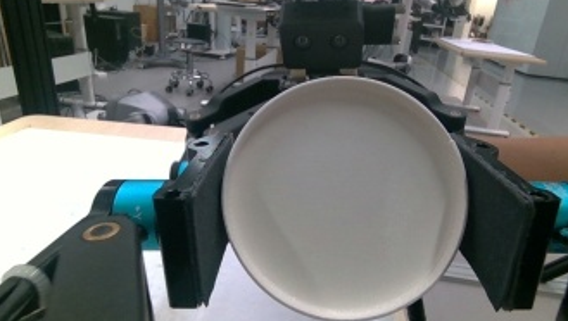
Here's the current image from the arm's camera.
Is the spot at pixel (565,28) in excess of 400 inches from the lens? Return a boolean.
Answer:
False
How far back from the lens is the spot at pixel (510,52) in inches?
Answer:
Approx. 109.8 inches
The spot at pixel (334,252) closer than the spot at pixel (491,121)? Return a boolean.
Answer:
True
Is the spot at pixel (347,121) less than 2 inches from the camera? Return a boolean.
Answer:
False
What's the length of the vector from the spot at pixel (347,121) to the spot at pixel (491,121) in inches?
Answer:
Approx. 131.1 inches
